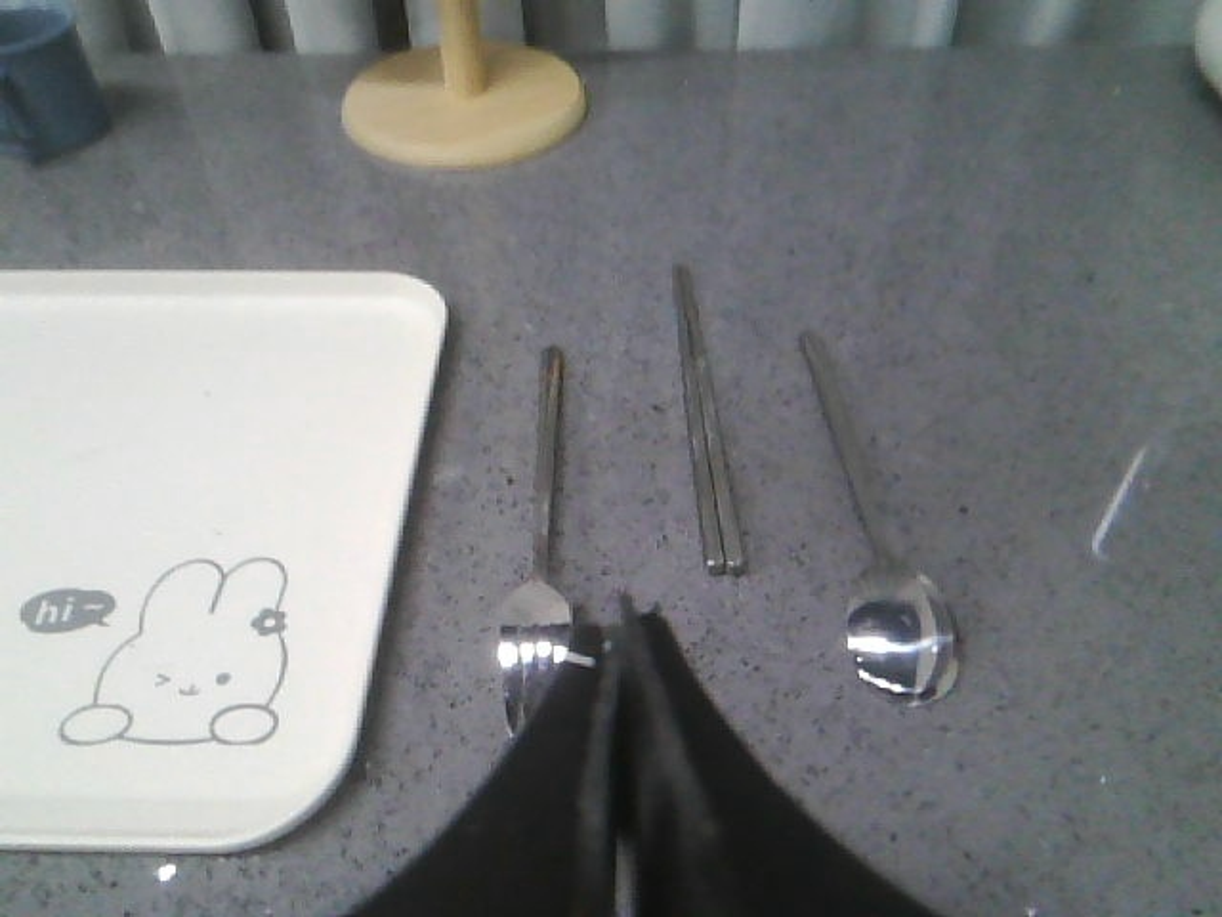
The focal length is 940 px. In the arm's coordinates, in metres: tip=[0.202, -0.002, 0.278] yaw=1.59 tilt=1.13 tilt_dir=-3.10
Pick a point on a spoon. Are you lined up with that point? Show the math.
Spoon: pixel (902, 640)
Going straight down, the gripper lands: below the image
Error right in the image ≈ 0.083 m
Error up in the image ≈ 0.112 m
Image right, in the arm's axes = (cos(yaw), sin(yaw)) = (cos(1.59), sin(1.59)) = (-0.019, 1.000)
Image up, in the arm's axes = (-sin(yaw), cos(yaw)) = (-1.000, -0.019)
Move = error right × image right + error up × image up = 0.083 × (-0.019, 1.000) + 0.112 × (-1.000, -0.019) = (-0.114, 0.081) m
New position = tip + move = (0.202, -0.002) + (-0.114, 0.081) = (0.088, 0.079) m
Length of the move = √((-0.114)² + 0.081²) = 0.140 m
Lined up (within 0.02 m)? 0.140 ≥ 0.02, so no
